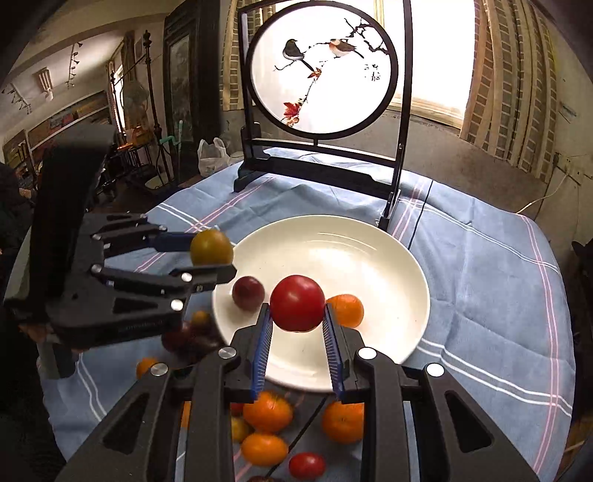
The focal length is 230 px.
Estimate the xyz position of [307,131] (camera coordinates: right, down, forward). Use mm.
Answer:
(19, -240, 409)

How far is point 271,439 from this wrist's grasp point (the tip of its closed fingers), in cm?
11.7

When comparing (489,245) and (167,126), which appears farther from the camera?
(167,126)

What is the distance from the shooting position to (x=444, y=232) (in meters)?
0.371

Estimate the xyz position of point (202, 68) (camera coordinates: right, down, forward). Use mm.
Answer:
(-622, -1192, 1022)

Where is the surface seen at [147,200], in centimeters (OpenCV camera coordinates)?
(-164.3, -56.5, 205.8)

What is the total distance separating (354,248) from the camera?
0.327 m

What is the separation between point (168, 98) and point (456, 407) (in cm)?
212.4

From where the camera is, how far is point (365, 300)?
26.5 centimetres

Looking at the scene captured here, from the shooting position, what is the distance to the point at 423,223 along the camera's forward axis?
1.293ft

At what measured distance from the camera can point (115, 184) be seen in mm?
2516

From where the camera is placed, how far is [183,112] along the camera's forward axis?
1.302m

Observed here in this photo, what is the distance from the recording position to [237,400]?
0.207 feet

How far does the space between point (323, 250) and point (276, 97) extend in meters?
0.323

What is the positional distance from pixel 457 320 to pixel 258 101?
0.523 metres

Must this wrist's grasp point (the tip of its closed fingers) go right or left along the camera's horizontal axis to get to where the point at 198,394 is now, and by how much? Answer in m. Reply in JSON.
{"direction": "left", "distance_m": 0.031}

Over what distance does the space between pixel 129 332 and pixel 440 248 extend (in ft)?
1.368

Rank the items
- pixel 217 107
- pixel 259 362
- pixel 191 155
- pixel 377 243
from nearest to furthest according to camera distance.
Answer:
pixel 259 362, pixel 377 243, pixel 217 107, pixel 191 155

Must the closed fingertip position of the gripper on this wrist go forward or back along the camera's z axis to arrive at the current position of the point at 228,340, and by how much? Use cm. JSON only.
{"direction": "forward", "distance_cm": 7.3}

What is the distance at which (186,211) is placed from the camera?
1.439ft

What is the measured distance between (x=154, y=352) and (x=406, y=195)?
0.554 meters

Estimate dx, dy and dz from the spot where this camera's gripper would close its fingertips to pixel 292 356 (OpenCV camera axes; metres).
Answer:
(-0.006, 0.070, 0.087)

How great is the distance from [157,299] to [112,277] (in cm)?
3.3

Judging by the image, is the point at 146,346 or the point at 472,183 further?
the point at 472,183

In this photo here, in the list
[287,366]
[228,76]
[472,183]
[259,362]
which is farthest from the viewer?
[228,76]

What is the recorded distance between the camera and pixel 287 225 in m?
0.344

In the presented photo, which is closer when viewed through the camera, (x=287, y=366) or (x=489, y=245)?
(x=287, y=366)
